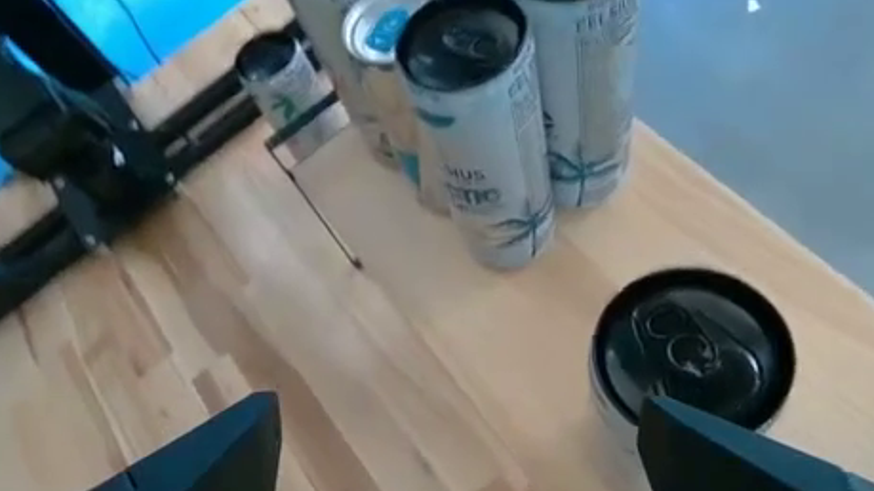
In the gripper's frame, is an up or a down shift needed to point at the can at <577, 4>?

Up.

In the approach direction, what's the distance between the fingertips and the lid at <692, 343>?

0.066 meters.

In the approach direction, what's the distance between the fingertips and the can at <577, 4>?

0.172 meters.

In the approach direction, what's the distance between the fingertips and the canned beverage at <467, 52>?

0.169 meters.

